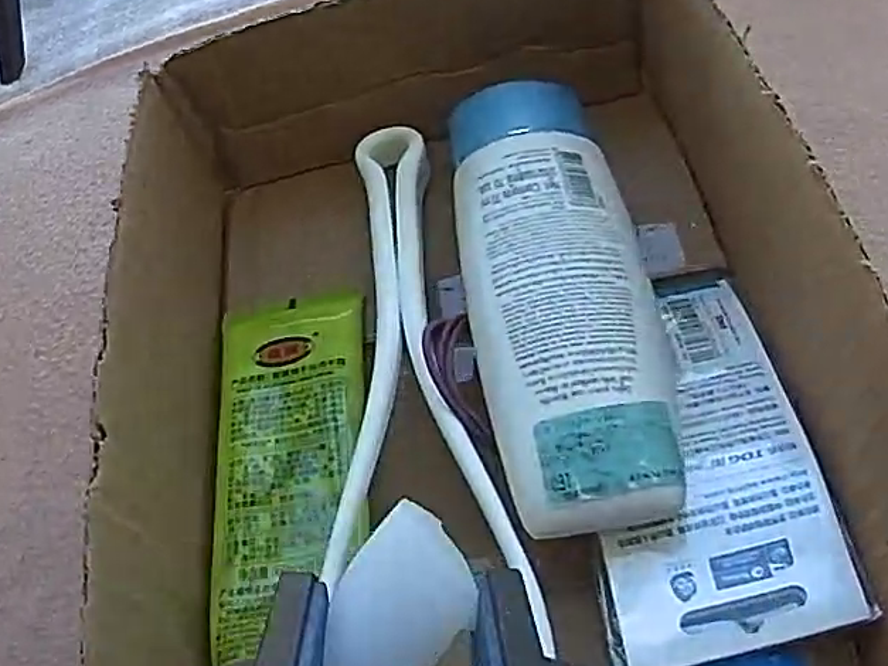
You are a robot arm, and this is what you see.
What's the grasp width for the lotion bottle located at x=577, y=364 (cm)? About 4.6 cm.
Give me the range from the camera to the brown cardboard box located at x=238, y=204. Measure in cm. About 30.2 cm.
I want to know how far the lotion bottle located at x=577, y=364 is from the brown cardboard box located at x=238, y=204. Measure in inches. About 6.1 in.
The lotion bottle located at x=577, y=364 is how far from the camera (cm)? About 19.5 cm.
